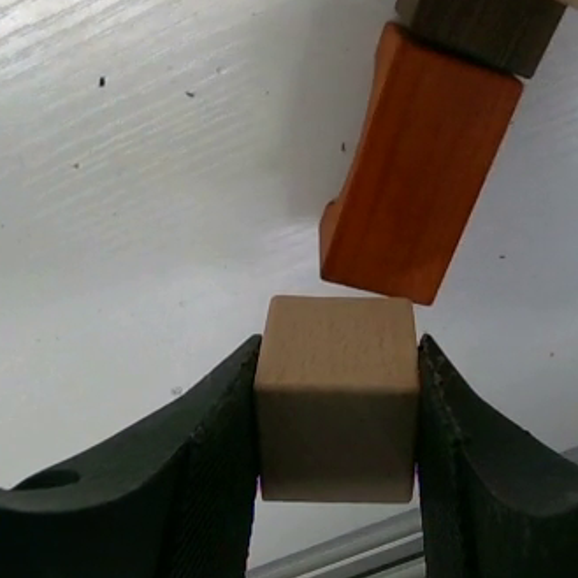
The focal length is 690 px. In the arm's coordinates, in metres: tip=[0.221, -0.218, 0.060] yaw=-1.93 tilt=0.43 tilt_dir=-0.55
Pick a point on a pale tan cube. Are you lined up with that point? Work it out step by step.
Pale tan cube: at (338, 359)
Going straight down, the gripper lands at: (339, 345)
Offset right in the picture ≈ -0.001 m
Offset up in the picture ≈ 0.006 m (as if seen from straight overhead; perspective puts the point's pixel below the landing spot)
Picture right, in the arm's axes = (cos(yaw), sin(yaw)) = (cos(-1.93), sin(-1.93)) = (-0.352, -0.936)
Picture up, in the arm's axes = (-sin(yaw), cos(yaw)) = (0.936, -0.352)
Move = offset right × picture right + offset up × picture up = -0.001 × (-0.352, -0.936) + 0.006 × (0.936, -0.352) = (0.006, -0.001) m
Target = tip + move = (0.221, -0.218) + (0.006, -0.001) = (0.227, -0.219) m
Distance to move = √(0.006² + (-0.001)²) = 0.006 m
Lined up (within 0.02 m)? 0.006 < 0.02, so yes
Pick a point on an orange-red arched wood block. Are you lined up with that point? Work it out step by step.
Orange-red arched wood block: at (440, 113)
Going straight down, the gripper lands at: (339, 345)
Offset right in the picture ≈ 0.023 m
Offset up in the picture ≈ 0.044 m
Picture right, in the arm's axes = (cos(yaw), sin(yaw)) = (cos(-1.93), sin(-1.93)) = (-0.352, -0.936)
Picture up, in the arm's axes = (-sin(yaw), cos(yaw)) = (0.936, -0.352)
Move = offset right × picture right + offset up × picture up = 0.023 × (-0.352, -0.936) + 0.044 × (0.936, -0.352) = (0.033, -0.037) m
Target = tip + move = (0.221, -0.218) + (0.033, -0.037) = (0.254, -0.255) m
Distance to move = √(0.033² + (-0.037)²) = 0.050 m
Lined up (within 0.02 m)? 0.050 ≥ 0.02, so no
